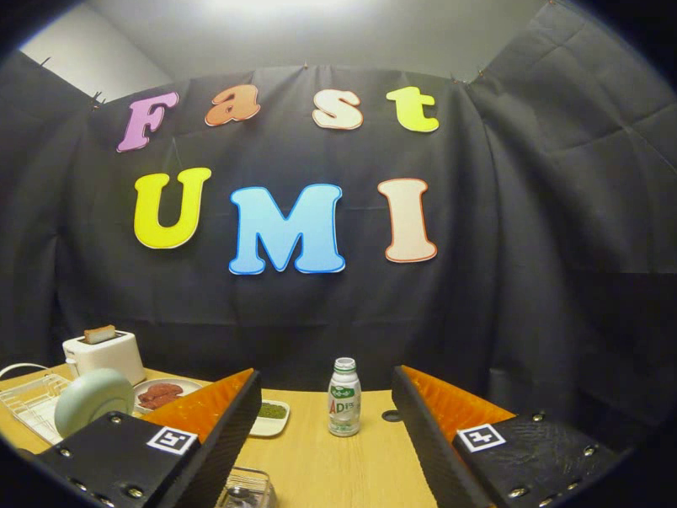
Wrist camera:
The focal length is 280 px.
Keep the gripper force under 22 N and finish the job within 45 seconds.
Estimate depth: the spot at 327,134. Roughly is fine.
32 inches
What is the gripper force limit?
Under 22 N
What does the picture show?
A gripper's view of a tabletop with a bottle, a toaster and some food in front of a black curtain decorated with letters.
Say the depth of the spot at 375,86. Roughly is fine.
33 inches
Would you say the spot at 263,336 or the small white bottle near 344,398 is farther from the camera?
The spot at 263,336
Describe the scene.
A two-fingered gripper with orange inner surfaces and black-and-white markers reaches over a light wooden table. On the table are a white and green bottle, a white toaster with bread in it, plates of food and wire baskets. Behind it hangs a black cloth with colorful letters reading "Fast UMI".
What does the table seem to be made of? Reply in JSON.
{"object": "table", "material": "wood"}
